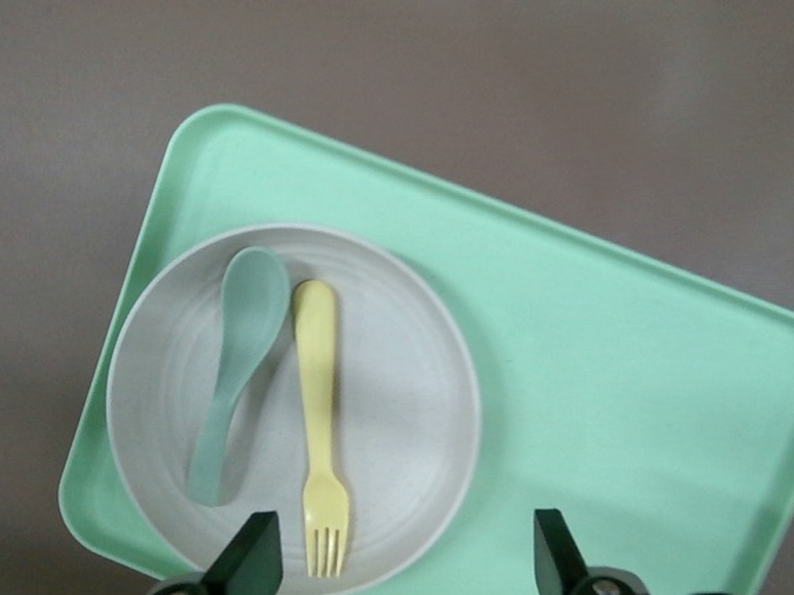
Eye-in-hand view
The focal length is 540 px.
[request] How far to the side of the end effector does the pale yellow fork @ (x=326, y=503) lie? No need to be exact. Tell me briefly.
[reply] Around 0.05 m left.
[request] gripper pushed 0.05 m where it points... still short of the grey-green spoon @ (x=256, y=290)? Yes or no?
[reply] Yes.
[request] remaining end effector advance to the tray @ (x=662, y=406)? No need to be exact. Tell me briefly.
[reply] 0.12 m more.
[request] What is the forward (approach-axis) distance from the jaw tips to the pale yellow fork @ (x=326, y=503)? No need to be exact. Tell me briefly.
[reply] Around 0.12 m to go.
[request] Relative to where the hand is now, is the grey-green spoon @ (x=256, y=290) left or right? Tell me briefly.
[reply] It's left for the grey-green spoon @ (x=256, y=290).
